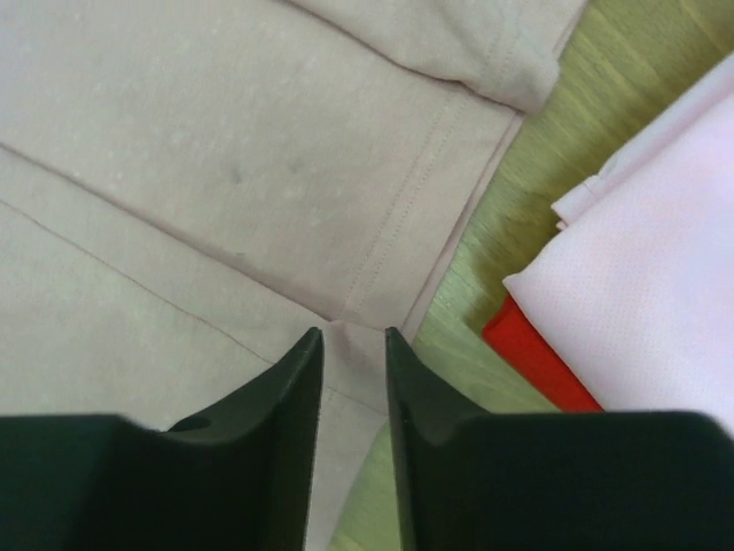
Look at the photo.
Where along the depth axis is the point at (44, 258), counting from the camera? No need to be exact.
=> about 7 in
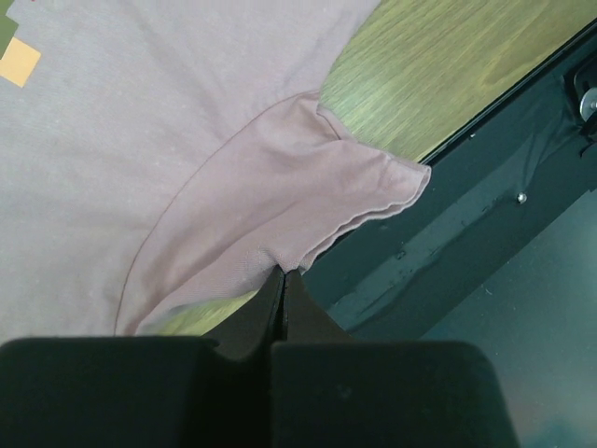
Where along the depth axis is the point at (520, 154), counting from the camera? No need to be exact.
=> about 12 in
